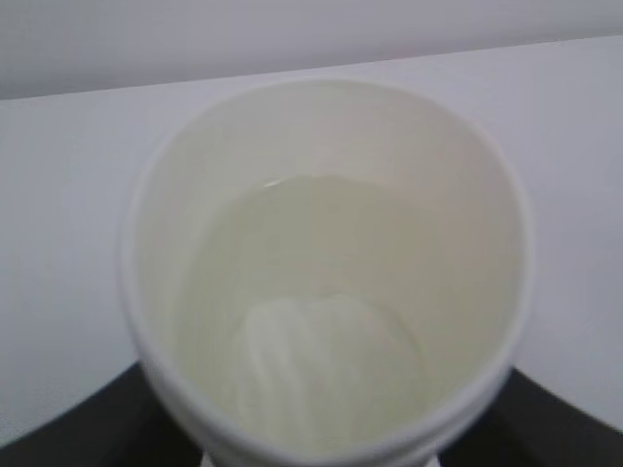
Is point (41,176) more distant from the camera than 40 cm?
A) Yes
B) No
B
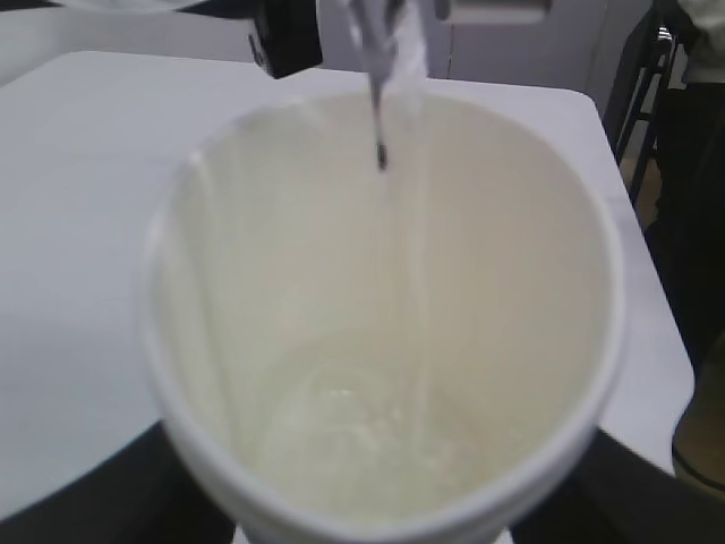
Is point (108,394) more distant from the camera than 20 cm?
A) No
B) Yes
B
